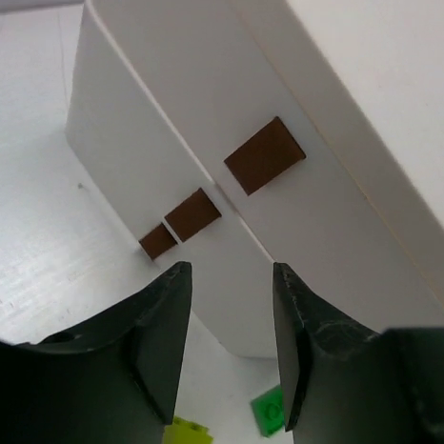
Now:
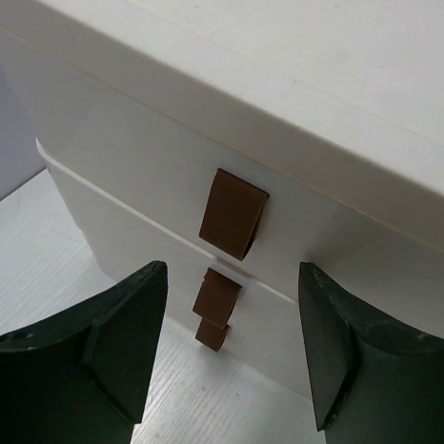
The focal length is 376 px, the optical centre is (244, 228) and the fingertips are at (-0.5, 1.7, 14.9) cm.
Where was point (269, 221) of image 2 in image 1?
[290, 176]
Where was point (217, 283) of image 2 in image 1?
[202, 204]
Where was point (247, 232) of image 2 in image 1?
[266, 178]
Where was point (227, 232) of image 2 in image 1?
[249, 170]
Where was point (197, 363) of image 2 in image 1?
[128, 263]
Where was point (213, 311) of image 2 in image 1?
[183, 226]
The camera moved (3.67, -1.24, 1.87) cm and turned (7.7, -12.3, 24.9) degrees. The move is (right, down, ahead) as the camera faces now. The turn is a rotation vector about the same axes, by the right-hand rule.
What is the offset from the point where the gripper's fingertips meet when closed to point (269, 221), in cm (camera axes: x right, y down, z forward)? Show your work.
Match in image 1: (290, 176)
Lens distortion: small
Corrected for the turn = (290, 176) rotated by (-7.7, 12.3, -24.9) degrees = (355, 192)
Disparity in x = 355 − 269 = 86 px
Pixels from centre = 355 − 244 = 111 px
Depth = (focal length × move right − pixels from centre × move ahead) ÷ disparity = (376 × 3.67 − 111 × 1.87) ÷ 86 = (1379.92 − 207.57) ÷ 86 = 1172.35 ÷ 86 = 13.6 cm
Right of the camera = (x − centre x) × depth ÷ focal length = (269 − 244) × 13.6 ÷ 376 = 0.9 cm
Down from the camera = (y − centre y) × depth ÷ focal length = (221 − 228) × 13.6 ÷ 376 = -0.3 cm
From the fingertips = (right, down, depth) − fingertips = (0.9, -0.3, 13.6) − (-0.5, 1.7, 14.9) = (1.4, -2.0, -1.3) cm
Between the fingers? no
